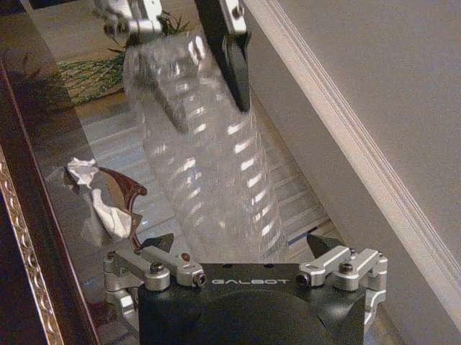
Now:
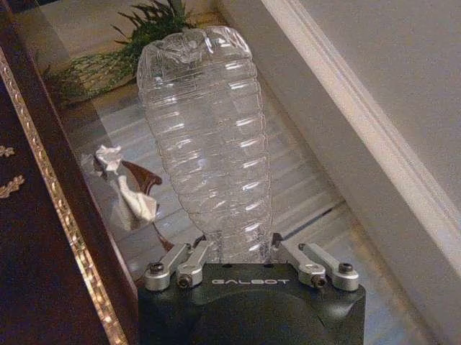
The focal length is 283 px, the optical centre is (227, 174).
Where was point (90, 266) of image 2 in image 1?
[42, 291]
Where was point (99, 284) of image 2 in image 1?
[50, 312]
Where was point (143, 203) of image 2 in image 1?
[117, 219]
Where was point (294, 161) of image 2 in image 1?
[281, 177]
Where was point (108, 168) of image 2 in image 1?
[80, 182]
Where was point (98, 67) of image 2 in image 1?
[89, 73]
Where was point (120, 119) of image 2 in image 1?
[109, 127]
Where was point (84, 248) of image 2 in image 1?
[38, 270]
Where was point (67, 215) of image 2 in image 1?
[23, 234]
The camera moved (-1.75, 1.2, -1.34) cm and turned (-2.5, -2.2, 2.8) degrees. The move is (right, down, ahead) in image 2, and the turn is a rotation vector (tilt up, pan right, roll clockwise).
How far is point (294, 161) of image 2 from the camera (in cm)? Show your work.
Same point in image 1: (281, 177)
Lens distortion: small
Without the rotation = (281, 177) rotated by (2.5, 2.2, -2.8) degrees = (292, 162)
Disparity in x = 292 - 294 = -2 px, too small to triangulate
Depth by eye: about 290.9 cm
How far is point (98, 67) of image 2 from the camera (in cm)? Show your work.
Same point in image 1: (89, 73)
Lens distortion: small
Without the rotation = (89, 73) rotated by (2.5, 2.2, -2.8) degrees = (95, 67)
Disparity in x = 95 - 98 = -3 px, too small to triangulate
Depth by eye: about 209.0 cm
